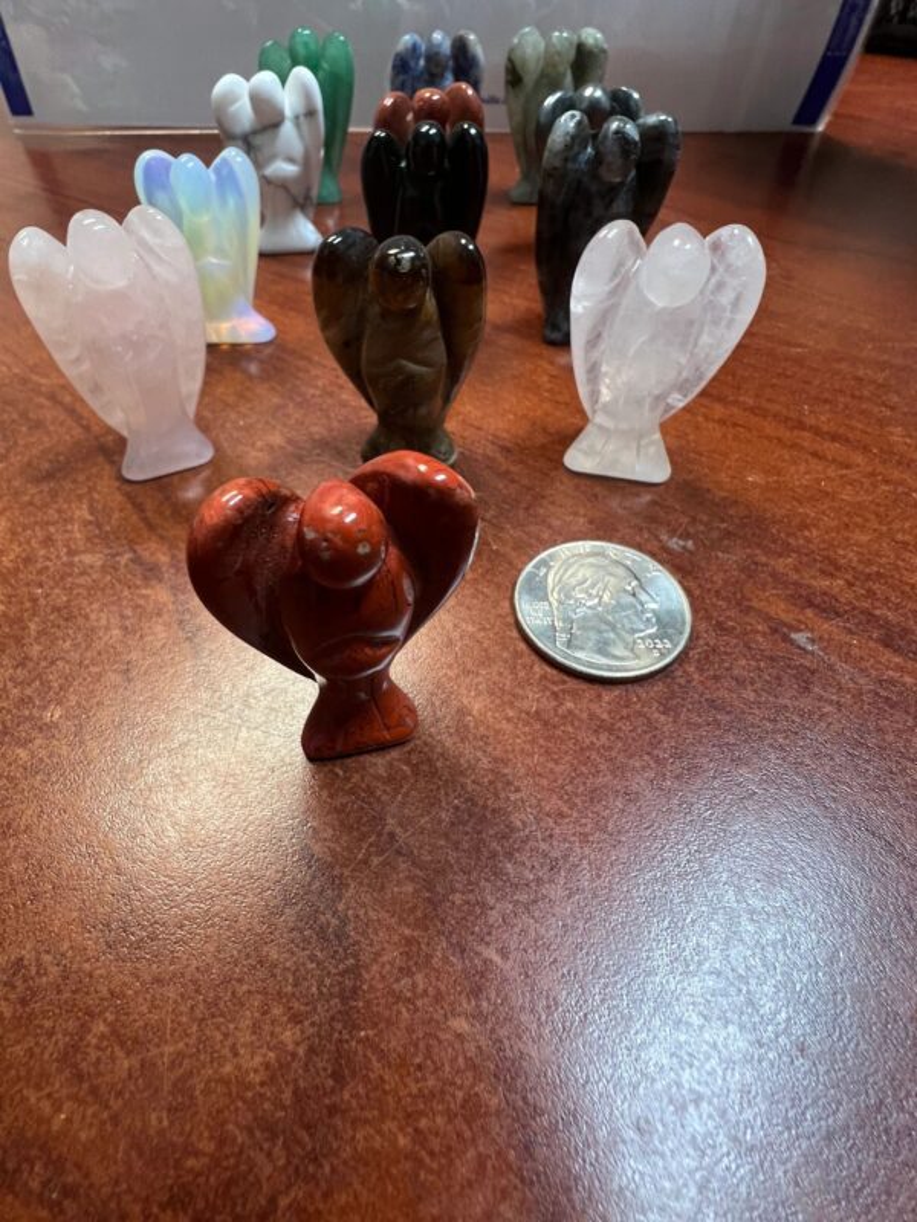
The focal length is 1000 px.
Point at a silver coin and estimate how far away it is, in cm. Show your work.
Position in the image: (602, 610)
Opposite edges: (517, 585), (690, 634)
Size in the image = √((690 − 517)² + (634 − 585)²) = 180 px
True size ≈ 2.6 cm
Distance from the camera = focal length × true size ÷ size in the image = 1000 × 2.6 ÷ 180 = 14.4 cm
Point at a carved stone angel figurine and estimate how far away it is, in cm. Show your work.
Position in the image: (338, 582)
Opposite edges: (307, 756), (362, 466)
Size in the image = √((362 − 307)² + (756 − 466)²) = 295 px
True size ≈ 3.1 cm
Distance from the camera = focal length × true size ÷ size in the image = 1000 × 3.1 ÷ 295 = 10.5 cm
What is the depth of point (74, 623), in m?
0.14
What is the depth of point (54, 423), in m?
0.18
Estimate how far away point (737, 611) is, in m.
0.15
